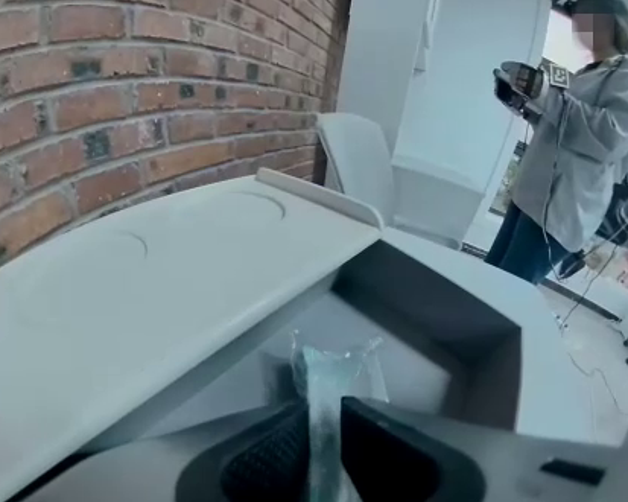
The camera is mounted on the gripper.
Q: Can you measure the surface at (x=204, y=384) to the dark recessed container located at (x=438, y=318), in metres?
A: 0.163 m
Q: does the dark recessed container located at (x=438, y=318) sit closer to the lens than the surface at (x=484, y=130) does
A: yes
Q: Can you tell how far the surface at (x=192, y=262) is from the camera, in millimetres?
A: 111 mm
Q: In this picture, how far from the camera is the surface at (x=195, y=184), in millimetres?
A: 454 mm
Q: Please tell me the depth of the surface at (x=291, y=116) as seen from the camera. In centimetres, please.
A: 69.9 cm
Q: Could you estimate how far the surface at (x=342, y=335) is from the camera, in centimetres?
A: 15.5 cm
